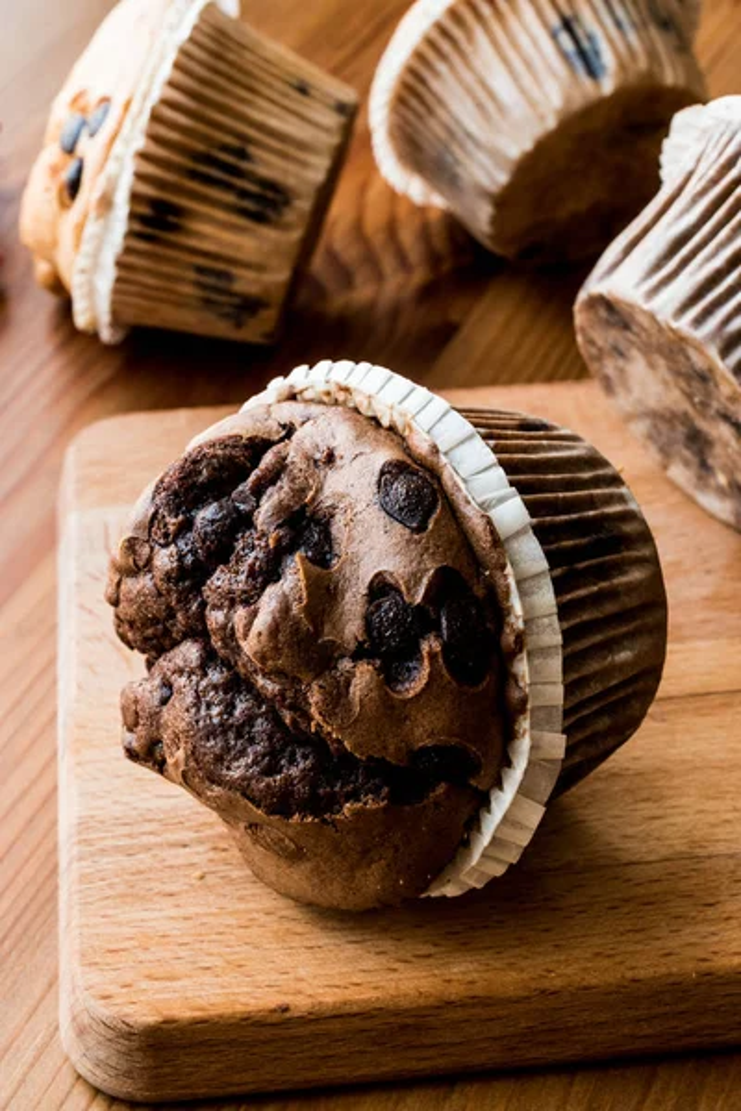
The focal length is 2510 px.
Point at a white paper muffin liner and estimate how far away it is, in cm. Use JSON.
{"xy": [525, 602], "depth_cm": 33.0}
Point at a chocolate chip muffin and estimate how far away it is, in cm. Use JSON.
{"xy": [380, 636], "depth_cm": 32.9}
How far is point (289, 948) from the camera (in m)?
0.352
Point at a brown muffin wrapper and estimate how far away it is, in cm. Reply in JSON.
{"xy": [588, 580], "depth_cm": 34.5}
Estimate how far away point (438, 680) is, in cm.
32.8
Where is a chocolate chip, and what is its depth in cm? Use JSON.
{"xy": [465, 639], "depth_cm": 32.9}
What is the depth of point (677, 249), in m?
0.401
